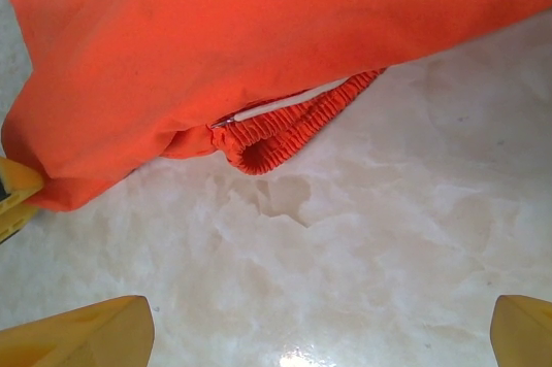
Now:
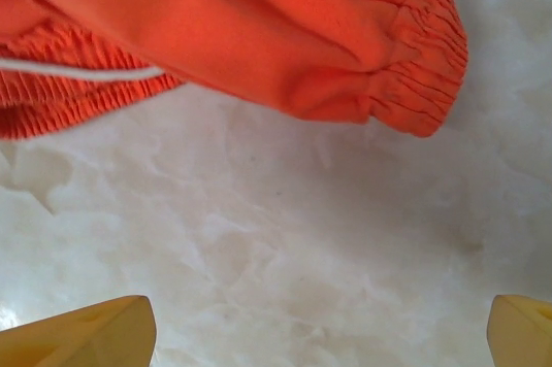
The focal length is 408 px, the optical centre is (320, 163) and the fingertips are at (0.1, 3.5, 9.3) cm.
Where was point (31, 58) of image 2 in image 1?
[257, 105]
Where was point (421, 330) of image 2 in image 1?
out of view
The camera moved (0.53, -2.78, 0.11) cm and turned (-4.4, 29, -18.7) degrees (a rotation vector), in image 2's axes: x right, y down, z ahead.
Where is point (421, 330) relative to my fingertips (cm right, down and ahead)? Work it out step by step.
Match in image 1: out of view, so can't triangulate
Estimated depth ≈ 19.4 cm
Right of the camera = (x - centre x) × depth / focal length = (421 - 320) × 19.4 / 408 = 4.8 cm
Down from the camera = (y - centre y) × depth / focal length = (330 - 163) × 19.4 / 408 = 7.9 cm
From the fingertips = (right, down, depth) - fingertips = (4.8, 7.9, 19.4) - (0.1, 3.5, 9.3) = (4.7, 4.4, 10.1) cm
If I closed now, would that point be between the fingertips? no
